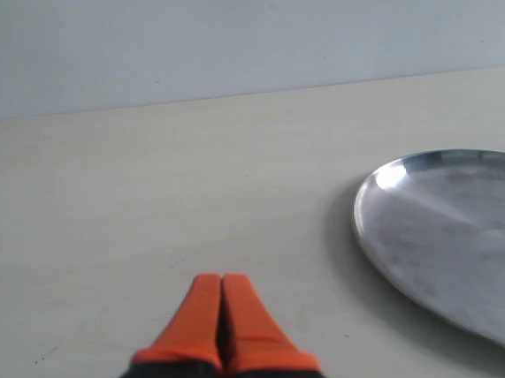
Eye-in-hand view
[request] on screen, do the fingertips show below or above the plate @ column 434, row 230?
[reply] Below
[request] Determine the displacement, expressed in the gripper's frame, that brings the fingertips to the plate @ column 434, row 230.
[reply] Right: 7.4 inches, then down: 3.8 inches, then forward: 9.9 inches
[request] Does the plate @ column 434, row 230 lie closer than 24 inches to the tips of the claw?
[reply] Yes
